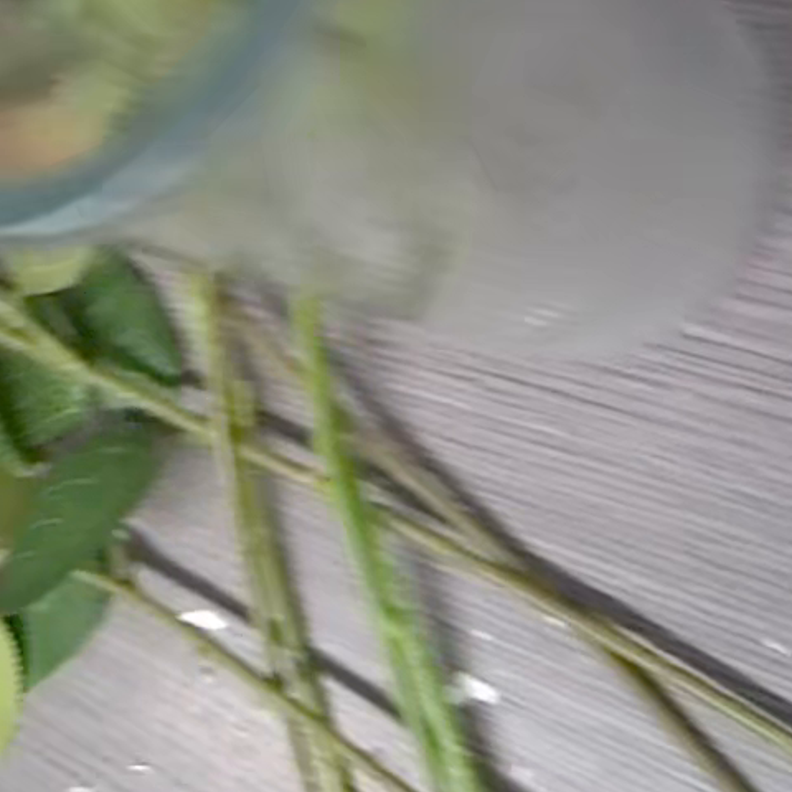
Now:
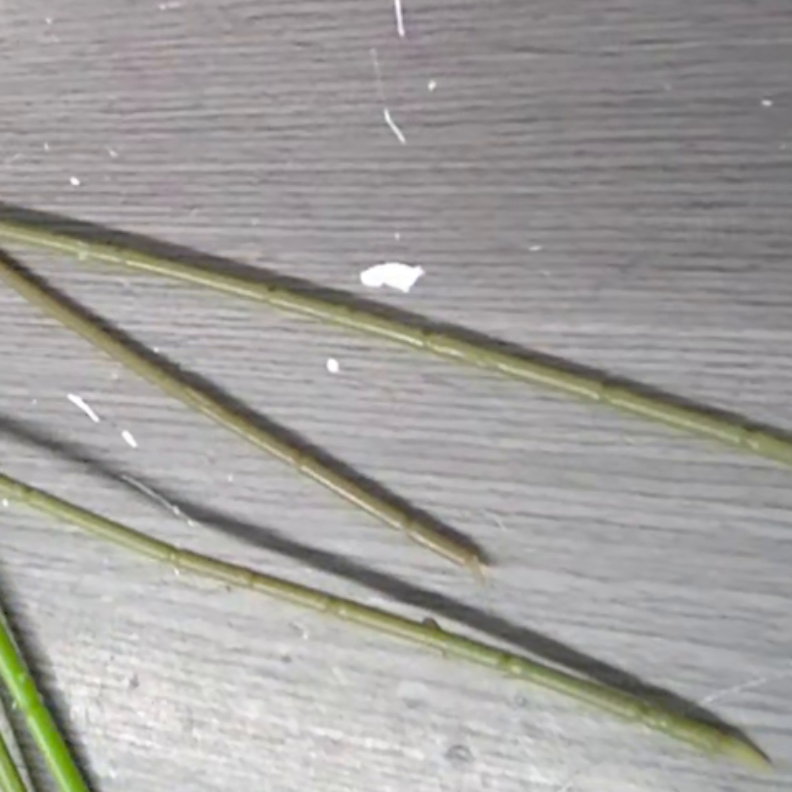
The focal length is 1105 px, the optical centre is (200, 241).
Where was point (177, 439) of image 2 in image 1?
out of view
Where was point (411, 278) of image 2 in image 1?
out of view
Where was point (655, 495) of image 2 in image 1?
out of view
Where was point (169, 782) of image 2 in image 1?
out of view
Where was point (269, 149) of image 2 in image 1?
out of view
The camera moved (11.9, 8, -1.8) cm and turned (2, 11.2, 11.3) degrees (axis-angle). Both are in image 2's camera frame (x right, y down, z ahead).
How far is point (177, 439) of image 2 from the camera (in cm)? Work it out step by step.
In image 1: out of view, so can't triangulate
Depth ≈ 25.5 cm
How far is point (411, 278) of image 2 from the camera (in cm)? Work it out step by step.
In image 1: out of view, so can't triangulate
Depth ≈ 23.7 cm
